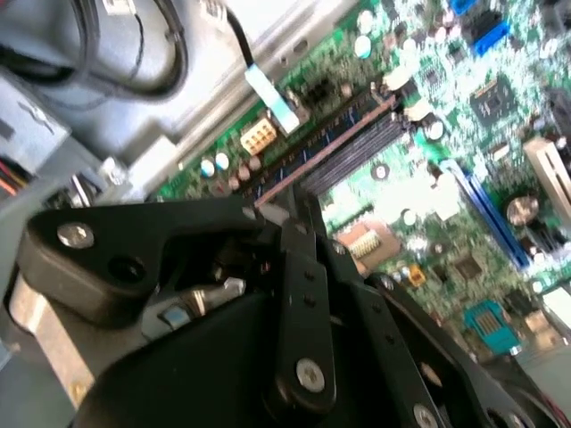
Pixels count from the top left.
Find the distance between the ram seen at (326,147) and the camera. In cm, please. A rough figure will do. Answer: Roughly 18 centimeters from the viewpoint.
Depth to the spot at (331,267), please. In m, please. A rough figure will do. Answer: It's roughly 0.11 meters from the lens.
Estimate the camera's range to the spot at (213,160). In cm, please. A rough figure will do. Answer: It's roughly 21 centimeters from the lens.
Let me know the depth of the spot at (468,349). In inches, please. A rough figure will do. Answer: The depth is 10 inches.
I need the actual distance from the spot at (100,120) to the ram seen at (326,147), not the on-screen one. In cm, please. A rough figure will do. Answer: Looks like 14 centimeters.
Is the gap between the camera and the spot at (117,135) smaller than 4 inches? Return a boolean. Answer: False
